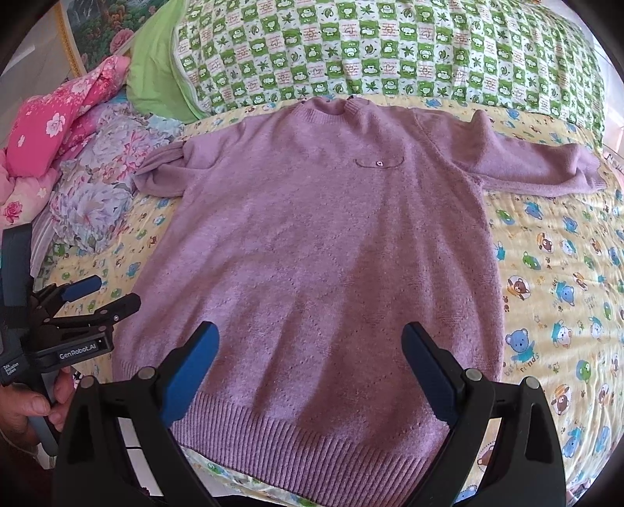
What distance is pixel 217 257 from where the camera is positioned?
0.953 feet

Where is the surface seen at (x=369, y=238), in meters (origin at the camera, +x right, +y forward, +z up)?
(0.067, 0.263, 0.022)

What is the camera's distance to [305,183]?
1.090 ft

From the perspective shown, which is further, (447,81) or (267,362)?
(447,81)

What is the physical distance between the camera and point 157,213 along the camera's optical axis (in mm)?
412

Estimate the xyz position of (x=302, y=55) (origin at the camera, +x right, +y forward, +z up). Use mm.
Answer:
(-15, 376, 430)

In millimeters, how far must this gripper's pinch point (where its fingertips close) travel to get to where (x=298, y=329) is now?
98

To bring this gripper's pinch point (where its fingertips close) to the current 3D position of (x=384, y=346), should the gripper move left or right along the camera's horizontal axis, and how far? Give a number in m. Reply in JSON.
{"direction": "right", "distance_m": 0.063}

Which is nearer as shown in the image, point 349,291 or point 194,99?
point 349,291

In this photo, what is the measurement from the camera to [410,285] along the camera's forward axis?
21.4cm

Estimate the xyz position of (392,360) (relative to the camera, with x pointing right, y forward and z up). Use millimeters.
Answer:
(69, 177, -84)

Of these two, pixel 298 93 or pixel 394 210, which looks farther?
pixel 298 93

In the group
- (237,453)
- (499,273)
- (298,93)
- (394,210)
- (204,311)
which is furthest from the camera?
(298,93)

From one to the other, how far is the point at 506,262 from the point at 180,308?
0.374 metres

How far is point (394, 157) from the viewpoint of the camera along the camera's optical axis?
0.313m

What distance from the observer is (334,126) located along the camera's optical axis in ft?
1.197

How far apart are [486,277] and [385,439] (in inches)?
6.73

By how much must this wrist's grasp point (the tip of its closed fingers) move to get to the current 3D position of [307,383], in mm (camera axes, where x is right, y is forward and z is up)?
(-3, 57, -70)

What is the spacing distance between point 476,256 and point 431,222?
0.225 feet

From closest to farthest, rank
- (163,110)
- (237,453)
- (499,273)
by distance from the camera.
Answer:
(237,453) → (499,273) → (163,110)

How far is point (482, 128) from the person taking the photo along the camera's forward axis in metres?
0.251

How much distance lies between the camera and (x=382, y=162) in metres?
0.316

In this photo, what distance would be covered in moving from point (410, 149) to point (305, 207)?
7.24 inches

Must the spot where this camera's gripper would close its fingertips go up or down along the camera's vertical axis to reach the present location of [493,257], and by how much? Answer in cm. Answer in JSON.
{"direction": "up", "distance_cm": 3.8}

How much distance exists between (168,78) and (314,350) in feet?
2.364

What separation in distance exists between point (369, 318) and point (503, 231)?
201 millimetres

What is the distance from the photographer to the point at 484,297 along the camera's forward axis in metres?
0.176
